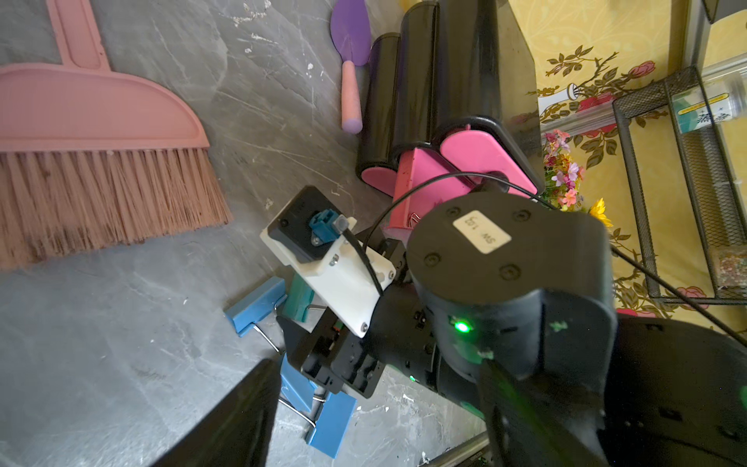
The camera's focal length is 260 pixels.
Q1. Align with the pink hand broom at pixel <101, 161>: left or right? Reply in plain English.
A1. I'd say left.

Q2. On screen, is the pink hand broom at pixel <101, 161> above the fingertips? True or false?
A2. True.

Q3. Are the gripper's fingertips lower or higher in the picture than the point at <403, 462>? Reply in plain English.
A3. In the picture, the gripper's fingertips appear higher than the point at <403, 462>.

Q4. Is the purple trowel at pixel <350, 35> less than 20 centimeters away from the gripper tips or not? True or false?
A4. False

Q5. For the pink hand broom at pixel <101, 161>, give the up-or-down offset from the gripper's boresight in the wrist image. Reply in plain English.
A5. Jog 4.6 centimeters up.

